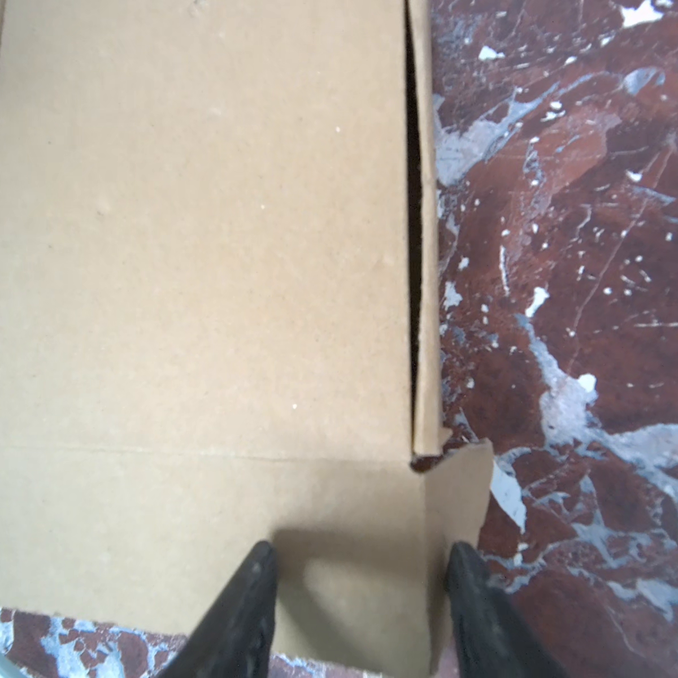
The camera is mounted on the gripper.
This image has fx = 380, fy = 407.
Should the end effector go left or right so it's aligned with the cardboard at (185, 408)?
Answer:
Left.
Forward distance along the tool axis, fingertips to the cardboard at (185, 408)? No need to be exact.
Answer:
Roughly 2 centimetres ahead of the tips.
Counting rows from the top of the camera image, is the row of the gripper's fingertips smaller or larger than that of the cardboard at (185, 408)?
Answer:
The row number is larger for the gripper's fingertips.
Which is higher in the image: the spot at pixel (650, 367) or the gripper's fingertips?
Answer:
The spot at pixel (650, 367) is higher in the image.
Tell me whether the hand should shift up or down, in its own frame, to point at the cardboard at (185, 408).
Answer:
It's up.
